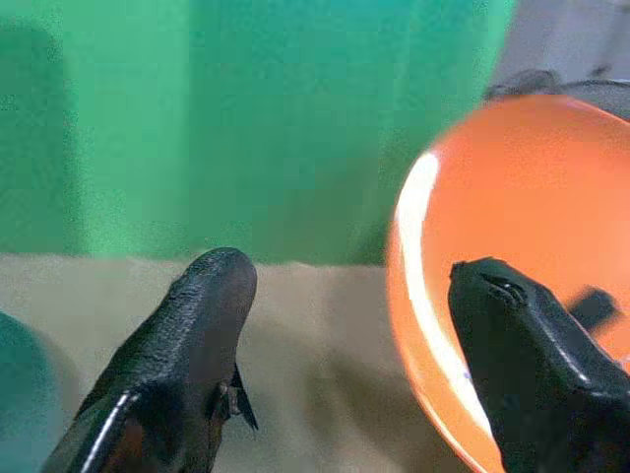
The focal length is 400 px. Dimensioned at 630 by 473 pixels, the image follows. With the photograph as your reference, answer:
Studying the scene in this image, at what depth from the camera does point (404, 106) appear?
14.45 inches

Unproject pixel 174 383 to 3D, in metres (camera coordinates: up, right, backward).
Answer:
(-0.022, -0.021, -0.060)

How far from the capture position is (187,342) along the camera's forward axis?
65 millimetres

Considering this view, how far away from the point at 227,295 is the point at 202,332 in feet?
0.05

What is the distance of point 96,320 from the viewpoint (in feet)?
0.93

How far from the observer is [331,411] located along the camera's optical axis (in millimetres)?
259

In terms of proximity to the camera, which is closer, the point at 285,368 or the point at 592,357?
the point at 592,357

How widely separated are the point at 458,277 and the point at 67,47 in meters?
0.31

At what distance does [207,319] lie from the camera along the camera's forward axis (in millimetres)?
71

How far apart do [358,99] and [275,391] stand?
249 mm

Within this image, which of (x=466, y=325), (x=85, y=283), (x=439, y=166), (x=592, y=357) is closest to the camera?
(x=592, y=357)

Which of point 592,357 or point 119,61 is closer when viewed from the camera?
point 592,357

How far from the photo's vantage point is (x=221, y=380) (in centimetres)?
7.6

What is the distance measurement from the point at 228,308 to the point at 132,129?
0.933 feet

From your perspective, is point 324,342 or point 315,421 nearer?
point 315,421

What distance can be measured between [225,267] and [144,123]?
0.27 metres

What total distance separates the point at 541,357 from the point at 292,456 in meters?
0.20

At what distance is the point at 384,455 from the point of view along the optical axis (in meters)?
0.24

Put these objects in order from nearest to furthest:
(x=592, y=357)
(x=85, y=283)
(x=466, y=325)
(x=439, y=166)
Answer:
1. (x=592, y=357)
2. (x=466, y=325)
3. (x=439, y=166)
4. (x=85, y=283)

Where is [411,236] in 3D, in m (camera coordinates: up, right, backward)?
(0.000, 0.052, -0.219)

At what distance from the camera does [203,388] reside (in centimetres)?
6.8

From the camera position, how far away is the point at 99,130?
0.31 m

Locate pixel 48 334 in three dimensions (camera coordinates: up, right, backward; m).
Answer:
(-0.065, -0.178, -0.265)
